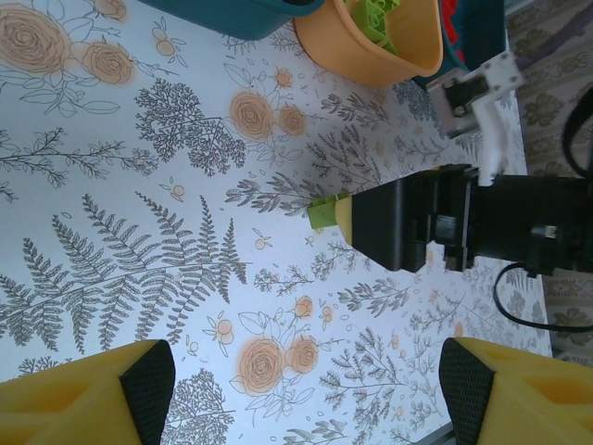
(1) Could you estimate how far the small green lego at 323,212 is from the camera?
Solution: 30.0 cm
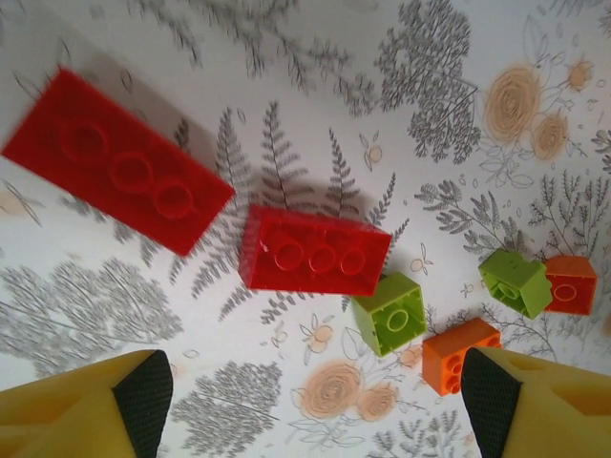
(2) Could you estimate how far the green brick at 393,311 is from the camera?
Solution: 19.1 cm
